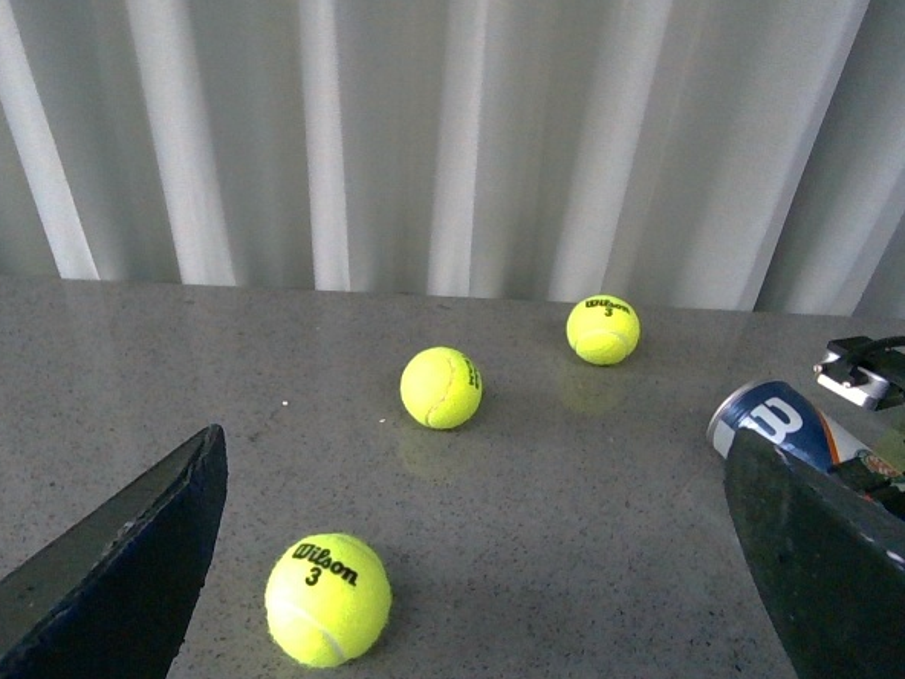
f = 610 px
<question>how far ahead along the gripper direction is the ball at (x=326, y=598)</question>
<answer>122mm</answer>
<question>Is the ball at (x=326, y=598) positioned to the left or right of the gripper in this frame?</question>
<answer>left</answer>
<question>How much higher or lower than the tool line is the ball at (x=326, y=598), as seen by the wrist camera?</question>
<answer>down 208mm</answer>
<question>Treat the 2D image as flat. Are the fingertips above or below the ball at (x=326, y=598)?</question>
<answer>above</answer>
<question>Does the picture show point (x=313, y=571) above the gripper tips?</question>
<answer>no</answer>
